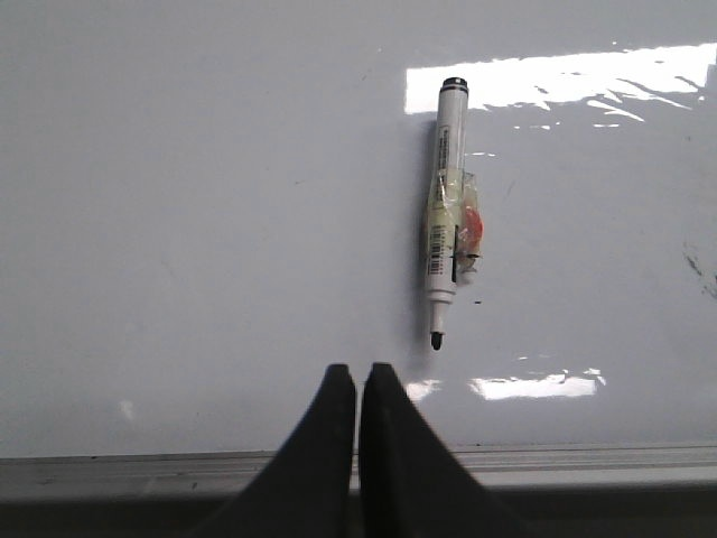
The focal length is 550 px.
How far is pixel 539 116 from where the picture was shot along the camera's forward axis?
30.2 centimetres

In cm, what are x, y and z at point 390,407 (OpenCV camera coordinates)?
(0.5, 2.7, 9.3)

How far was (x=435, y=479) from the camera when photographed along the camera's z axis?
0.07 m

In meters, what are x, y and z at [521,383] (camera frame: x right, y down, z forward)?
(0.077, 0.065, 0.264)

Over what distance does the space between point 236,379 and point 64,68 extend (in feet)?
0.64

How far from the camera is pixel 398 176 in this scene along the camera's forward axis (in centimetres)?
29.2

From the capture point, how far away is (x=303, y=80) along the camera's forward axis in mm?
308

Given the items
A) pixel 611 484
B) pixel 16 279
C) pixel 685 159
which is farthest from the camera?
pixel 685 159

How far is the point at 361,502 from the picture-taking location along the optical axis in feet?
0.33

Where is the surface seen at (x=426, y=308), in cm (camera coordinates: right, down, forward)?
(3.3, 3.1, 27.3)

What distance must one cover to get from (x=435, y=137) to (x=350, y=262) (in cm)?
7.7

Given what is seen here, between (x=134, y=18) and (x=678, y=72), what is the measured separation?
1.005ft

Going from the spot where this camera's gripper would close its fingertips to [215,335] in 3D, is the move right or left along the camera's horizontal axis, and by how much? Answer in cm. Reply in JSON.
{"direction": "left", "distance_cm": 6.9}

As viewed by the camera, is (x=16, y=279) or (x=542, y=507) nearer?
(x=542, y=507)

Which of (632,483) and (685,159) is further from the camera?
(685,159)

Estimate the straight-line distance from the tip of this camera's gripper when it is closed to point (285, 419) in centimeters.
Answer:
15.3

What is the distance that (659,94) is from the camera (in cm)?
30.6

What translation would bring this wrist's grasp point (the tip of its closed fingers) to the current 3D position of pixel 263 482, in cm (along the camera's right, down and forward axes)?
(-1.2, -0.3, -4.5)

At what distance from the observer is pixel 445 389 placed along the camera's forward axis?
10.35 inches

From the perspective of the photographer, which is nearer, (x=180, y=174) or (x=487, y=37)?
(x=180, y=174)

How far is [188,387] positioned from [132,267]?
66 millimetres

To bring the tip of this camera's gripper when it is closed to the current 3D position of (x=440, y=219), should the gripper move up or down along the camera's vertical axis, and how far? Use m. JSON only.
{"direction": "up", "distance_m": 0.046}

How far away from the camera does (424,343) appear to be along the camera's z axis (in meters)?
0.27

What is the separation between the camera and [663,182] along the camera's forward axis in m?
0.29

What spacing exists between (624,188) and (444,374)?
13.7 cm

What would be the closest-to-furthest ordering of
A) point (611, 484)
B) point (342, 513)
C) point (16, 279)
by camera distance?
1. point (342, 513)
2. point (611, 484)
3. point (16, 279)

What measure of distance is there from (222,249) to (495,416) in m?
0.15
